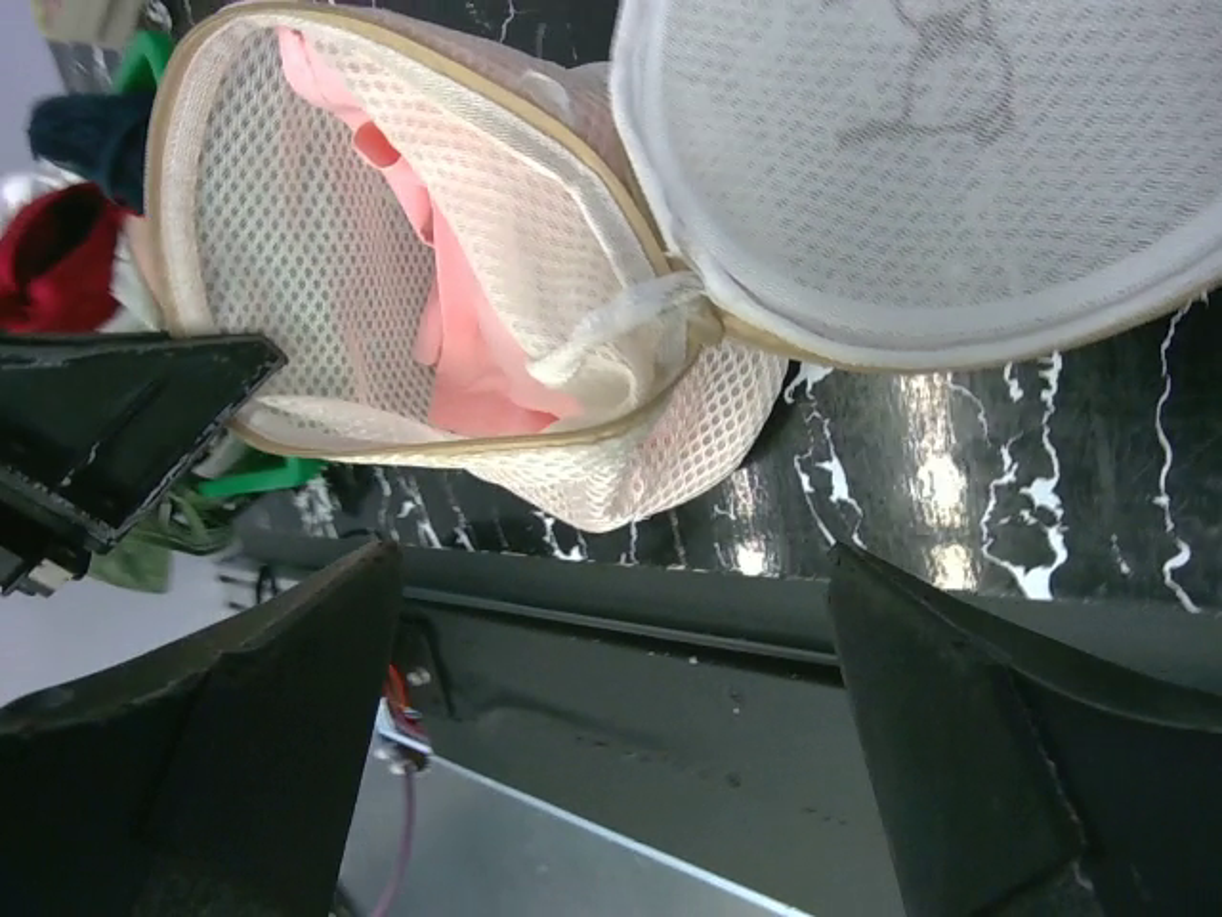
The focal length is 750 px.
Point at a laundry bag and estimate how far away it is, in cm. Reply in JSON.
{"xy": [294, 234], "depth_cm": 25.3}
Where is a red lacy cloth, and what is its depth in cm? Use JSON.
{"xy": [58, 247], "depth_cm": 43.3}
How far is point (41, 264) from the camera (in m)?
0.428
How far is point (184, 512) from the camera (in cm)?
53.2
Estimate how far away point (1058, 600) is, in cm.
22.4
